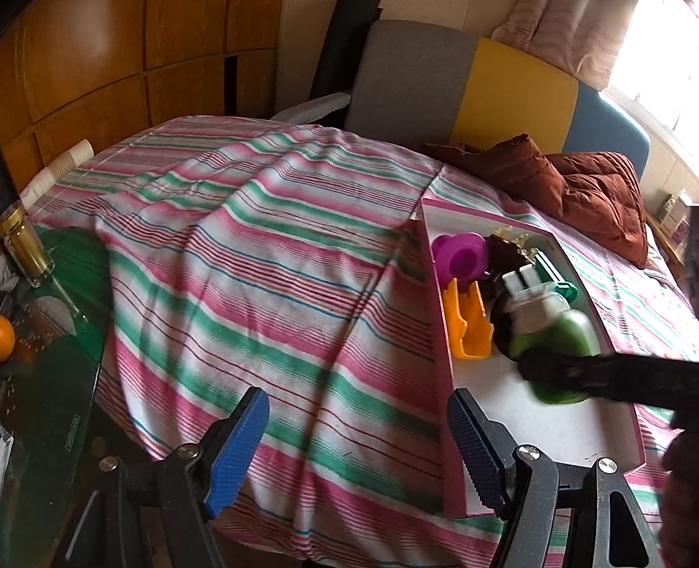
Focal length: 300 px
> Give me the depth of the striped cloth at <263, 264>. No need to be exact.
26 cm
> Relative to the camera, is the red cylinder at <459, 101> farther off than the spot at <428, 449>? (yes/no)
Not in frame
